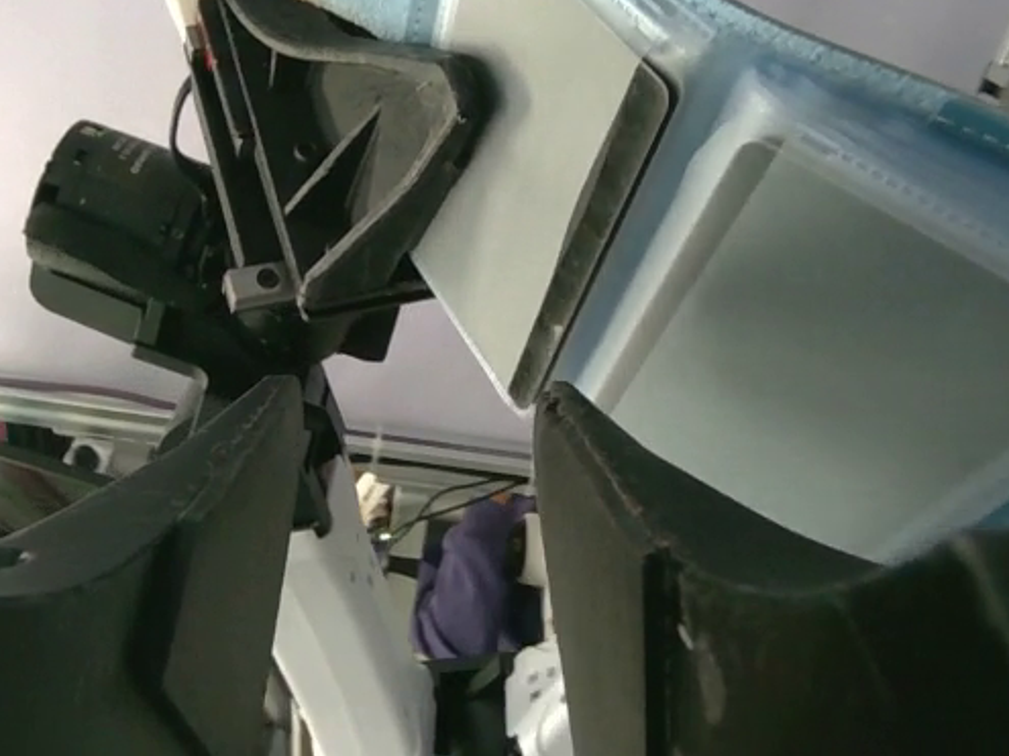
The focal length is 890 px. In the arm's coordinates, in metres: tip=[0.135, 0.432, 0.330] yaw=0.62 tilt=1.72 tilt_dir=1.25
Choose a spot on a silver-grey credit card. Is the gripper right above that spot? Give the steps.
Silver-grey credit card: at (535, 192)
Where the gripper would land: (786, 468)
Error right in the picture: about 0.043 m (as if seen from straight overhead; perspective puts the point's pixel left of the landing spot)
Error up in the picture: about 0.017 m
Picture right, in the arm's axes = (cos(yaw), sin(yaw)) = (cos(0.62), sin(0.62)) = (0.814, 0.581)
Picture up, in the arm's axes = (-sin(yaw), cos(yaw)) = (-0.581, 0.814)
Move = error right * picture right + error up * picture up = 0.043 * (0.814, 0.581) + 0.017 * (-0.581, 0.814) = (0.025, 0.039) m
Target = tip + move = (0.135, 0.432) + (0.025, 0.039) = (0.160, 0.471) m
Length of the move = sqrt(0.025^2 + 0.039^2) = 0.046 m
Lined up (within 0.02 m)? 0.046 >= 0.02, so no
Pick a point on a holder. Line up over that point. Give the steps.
Holder: at (899, 325)
Where the gripper would land: (786, 468)
Error right in the picture: about 0.025 m
Error up in the picture: about -0.024 m (as if seen from straight overhead; perspective puts the point's pixel above the landing spot)
Picture right, in the arm's axes = (cos(yaw), sin(yaw)) = (cos(0.62), sin(0.62)) = (0.814, 0.581)
Picture up, in the arm's axes = (-sin(yaw), cos(yaw)) = (-0.581, 0.814)
Move = error right * picture right + error up * picture up = 0.025 * (0.814, 0.581) + (-0.024) * (-0.581, 0.814) = (0.034, -0.005) m
Target = tip + move = (0.135, 0.432) + (0.034, -0.005) = (0.169, 0.427) m
Length of the move = sqrt(0.034^2 + (-0.005)^2) = 0.034 m
Lined up to begin with (within 0.02 m)? 0.034 >= 0.02, so no
